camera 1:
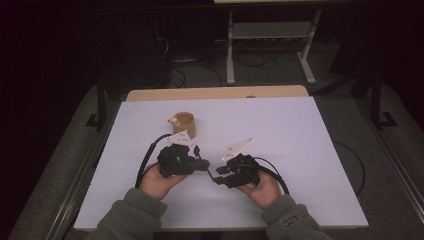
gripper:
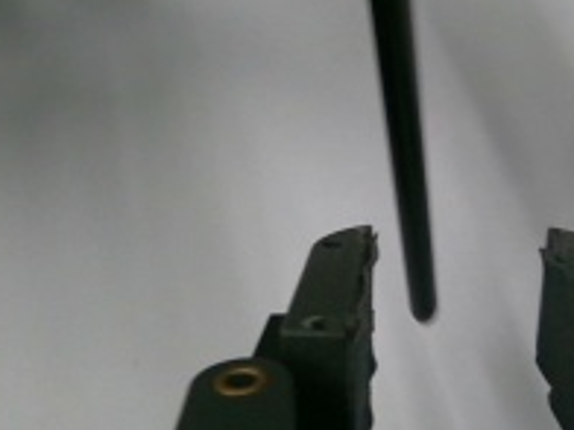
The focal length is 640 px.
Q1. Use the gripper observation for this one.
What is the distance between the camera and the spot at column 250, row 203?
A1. 19.0 centimetres

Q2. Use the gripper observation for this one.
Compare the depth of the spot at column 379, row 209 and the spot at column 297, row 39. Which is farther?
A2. the spot at column 297, row 39

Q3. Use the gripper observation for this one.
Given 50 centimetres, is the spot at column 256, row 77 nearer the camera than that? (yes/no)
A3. yes

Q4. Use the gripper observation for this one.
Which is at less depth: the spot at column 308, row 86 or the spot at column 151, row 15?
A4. the spot at column 308, row 86

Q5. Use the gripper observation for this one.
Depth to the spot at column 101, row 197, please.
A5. 20.5 centimetres

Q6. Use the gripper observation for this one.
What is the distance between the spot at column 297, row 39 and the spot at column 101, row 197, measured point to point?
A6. 8.1 centimetres

